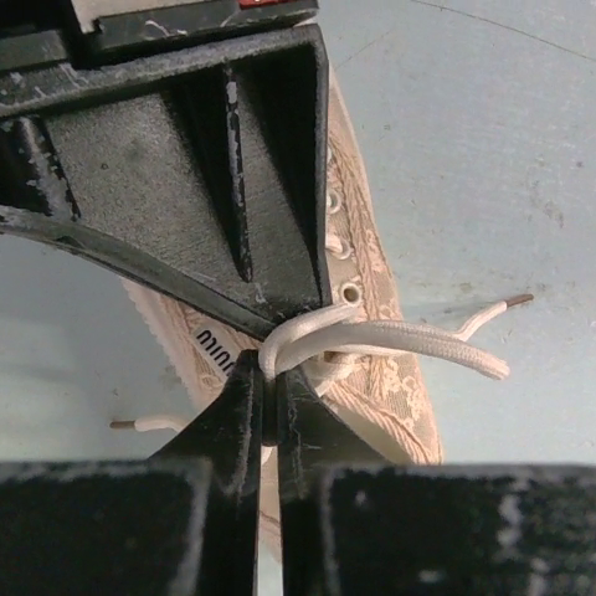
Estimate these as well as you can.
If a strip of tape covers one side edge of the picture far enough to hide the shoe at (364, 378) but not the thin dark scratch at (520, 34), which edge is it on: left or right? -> Left.
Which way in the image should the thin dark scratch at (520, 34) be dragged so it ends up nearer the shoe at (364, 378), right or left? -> Left.
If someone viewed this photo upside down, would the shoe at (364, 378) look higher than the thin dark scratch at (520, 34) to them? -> Yes.
